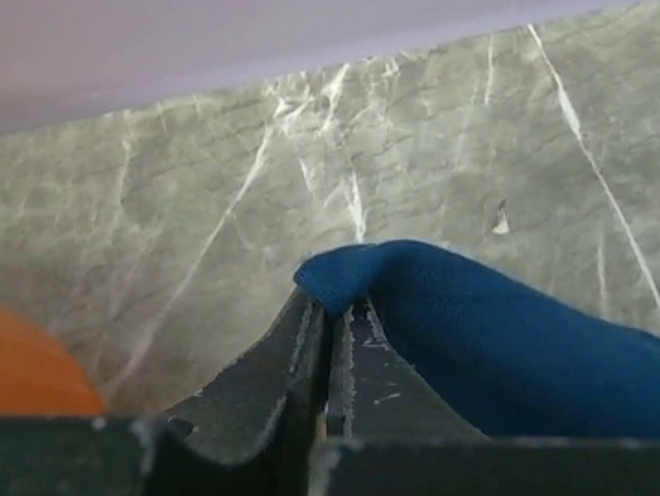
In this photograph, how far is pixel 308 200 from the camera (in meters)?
0.313

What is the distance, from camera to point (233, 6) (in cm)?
30.7

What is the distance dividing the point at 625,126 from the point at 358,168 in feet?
0.374

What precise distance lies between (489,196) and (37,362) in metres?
0.181

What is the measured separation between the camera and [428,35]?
32.6 centimetres

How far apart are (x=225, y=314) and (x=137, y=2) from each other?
13.5cm

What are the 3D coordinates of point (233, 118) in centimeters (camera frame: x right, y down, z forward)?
(-4.4, -6.0, 33.4)

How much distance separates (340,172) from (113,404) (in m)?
0.135

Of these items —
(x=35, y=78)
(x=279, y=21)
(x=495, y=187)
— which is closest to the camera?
(x=495, y=187)

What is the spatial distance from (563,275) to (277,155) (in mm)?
133

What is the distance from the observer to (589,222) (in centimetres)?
28.4

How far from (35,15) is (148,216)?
0.096 metres

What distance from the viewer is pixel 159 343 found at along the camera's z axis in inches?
12.04

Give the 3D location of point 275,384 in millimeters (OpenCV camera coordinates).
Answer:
(-7, 17, 91)

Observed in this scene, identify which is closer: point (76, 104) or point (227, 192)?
point (227, 192)

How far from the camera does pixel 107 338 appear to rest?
312 mm

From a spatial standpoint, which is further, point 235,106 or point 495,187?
point 235,106

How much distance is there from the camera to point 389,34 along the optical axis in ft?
1.083

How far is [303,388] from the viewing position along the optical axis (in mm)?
92

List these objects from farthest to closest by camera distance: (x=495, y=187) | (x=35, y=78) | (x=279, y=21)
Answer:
1. (x=35, y=78)
2. (x=279, y=21)
3. (x=495, y=187)

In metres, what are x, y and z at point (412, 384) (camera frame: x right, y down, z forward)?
(0.010, 0.017, 0.091)

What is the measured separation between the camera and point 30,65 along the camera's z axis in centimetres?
33.3
